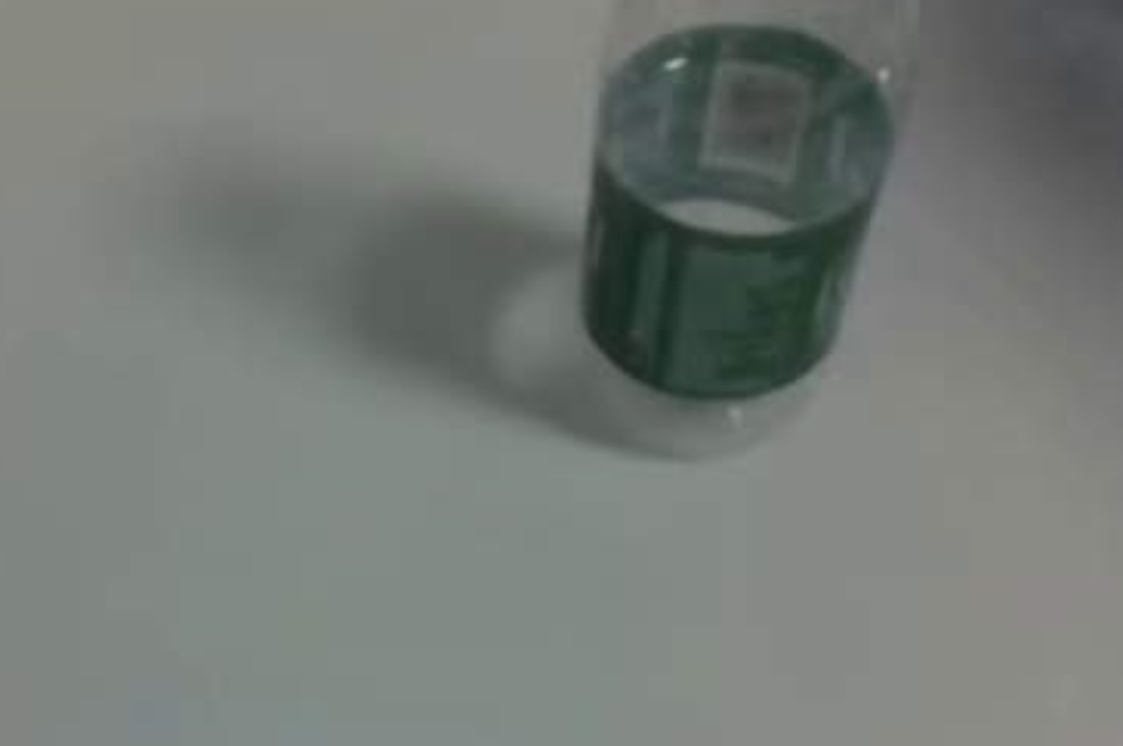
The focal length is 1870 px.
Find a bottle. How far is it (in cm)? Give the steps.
Location: (763, 35)
Edge pixels: (599, 104), (897, 132)
Size in pixels = √((897 − 599)² + (132 − 104)²) = 299 px
True size ≈ 5.6 cm
Distance from the camera = focal length × true size / size in pixels = 1870 × 5.6 / 299 = 35.0 cm
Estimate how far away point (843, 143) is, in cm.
35.1
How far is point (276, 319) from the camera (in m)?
0.444
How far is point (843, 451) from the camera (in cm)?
41.8
